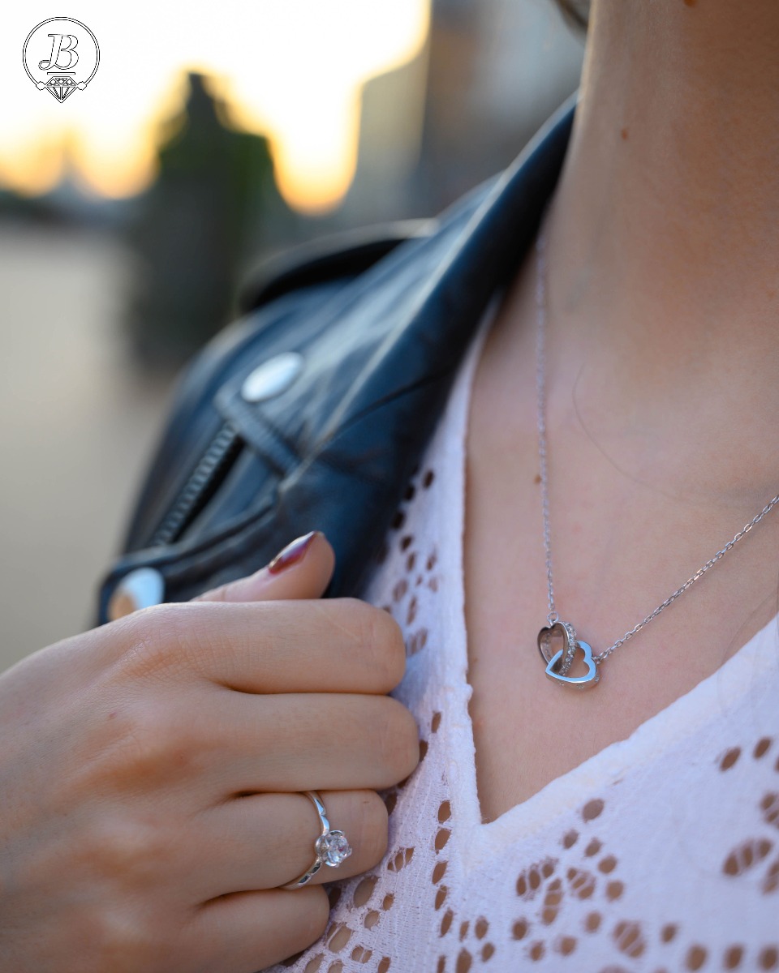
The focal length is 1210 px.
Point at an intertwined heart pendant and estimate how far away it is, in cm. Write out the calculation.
Pixel: (566, 656)
Edges: (545, 627), (589, 687)
Size in the image = √((589 - 545)² + (687 - 627)²) = 74 px
Real size ≈ 1.6 cm
Distance from the camera = focal length · real size / size in the image = 1210 · 1.6 / 74 = 26.2 cm
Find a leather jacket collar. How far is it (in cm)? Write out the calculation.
Pixel: (331, 396)
Edges: (101, 622), (573, 100)
Size in the image = √((573 - 101)² + (622 - 100)²) = 704 px
Real size ≈ 19.5 cm
Distance from the camera = focal length · real size / size in the image = 1210 · 19.5 / 704 = 33.5 cm
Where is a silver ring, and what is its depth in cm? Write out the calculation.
Pixel: (322, 846)
Edges: (307, 884), (321, 799)
Size in the image = √((321 - 307)² + (884 - 799)²) = 86 px
Real size ≈ 1.7 cm
Distance from the camera = focal length · real size / size in the image = 1210 · 1.7 / 86 = 23.9 cm
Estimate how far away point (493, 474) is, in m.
0.29
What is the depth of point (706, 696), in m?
0.23
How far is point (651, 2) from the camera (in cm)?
26.0
